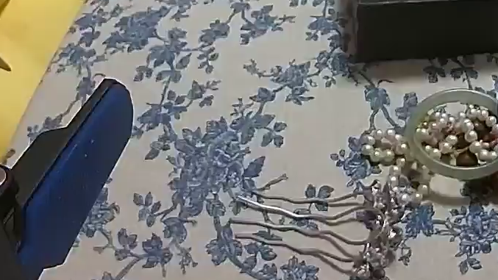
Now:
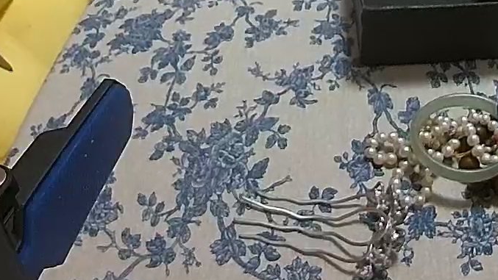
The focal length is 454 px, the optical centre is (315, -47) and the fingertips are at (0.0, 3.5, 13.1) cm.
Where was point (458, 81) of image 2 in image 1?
[456, 76]
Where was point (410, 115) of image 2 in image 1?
[408, 111]
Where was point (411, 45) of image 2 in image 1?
[408, 40]
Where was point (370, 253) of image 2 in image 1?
[367, 252]
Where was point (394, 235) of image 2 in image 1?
[392, 234]
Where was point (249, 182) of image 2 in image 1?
[244, 181]
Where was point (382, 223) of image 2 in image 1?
[379, 221]
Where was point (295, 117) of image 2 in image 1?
[291, 115]
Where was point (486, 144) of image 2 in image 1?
[484, 140]
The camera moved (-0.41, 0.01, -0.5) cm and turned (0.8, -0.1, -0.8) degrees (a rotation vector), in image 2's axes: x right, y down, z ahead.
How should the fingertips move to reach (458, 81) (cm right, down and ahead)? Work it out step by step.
In image 1: (456, 76)
Lens distortion: too large to triangulate
Depth by eye ≈ 32.9 cm
Right of the camera ≈ 11.1 cm
Down from the camera ≈ 10.0 cm
Offset = (right, down, depth) - fingertips = (11.1, 10.0, 32.9) - (0.0, 3.5, 13.1) = (11.1, 6.5, 19.8) cm
Is that point where the fingertips would close? no
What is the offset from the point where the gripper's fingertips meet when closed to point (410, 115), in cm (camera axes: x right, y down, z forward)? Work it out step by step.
In image 1: (408, 111)
Lens distortion: too large to triangulate
Depth by eye ≈ 30.3 cm
Right of the camera ≈ 6.8 cm
Down from the camera ≈ 11.5 cm
Offset = (right, down, depth) - fingertips = (6.8, 11.5, 30.3) - (0.0, 3.5, 13.1) = (6.8, 8.0, 17.2) cm
Is that point where the fingertips would close? no
